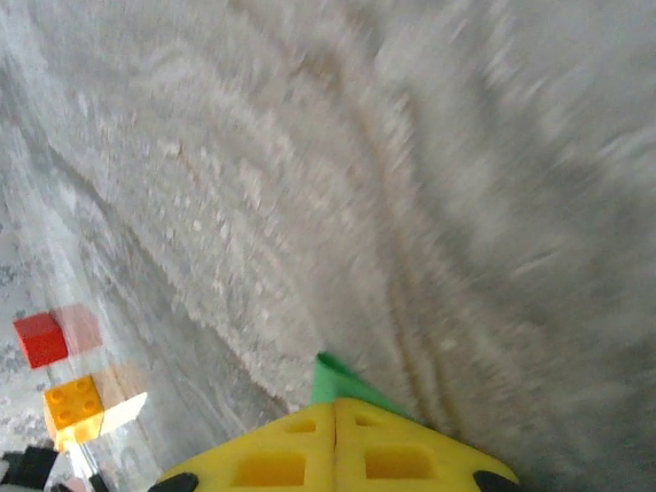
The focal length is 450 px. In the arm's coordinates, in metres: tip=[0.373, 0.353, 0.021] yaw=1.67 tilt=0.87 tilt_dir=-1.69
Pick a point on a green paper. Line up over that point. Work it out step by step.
Green paper: pixel (335, 380)
Spot straight below the gripper: (347, 417)
Offset right in the image ~ -0.002 m
Offset up in the image ~ 0.008 m
Image right, in the arm's axes = (cos(yaw), sin(yaw)) = (cos(1.67), sin(1.67)) = (-0.099, 0.995)
Image up, in the arm's axes = (-sin(yaw), cos(yaw)) = (-0.995, -0.099)
Move = offset right * image right + offset up * image up = -0.002 * (-0.099, 0.995) + 0.008 * (-0.995, -0.099) = (-0.008, -0.003) m
New position = tip + move = (0.373, 0.353) + (-0.008, -0.003) = (0.365, 0.350) m
Length of the move = sqrt((-0.008)**2 + (-0.003)**2) = 0.009 m
Lined up before moving (within 0.02 m)? 0.009 < 0.02, so yes
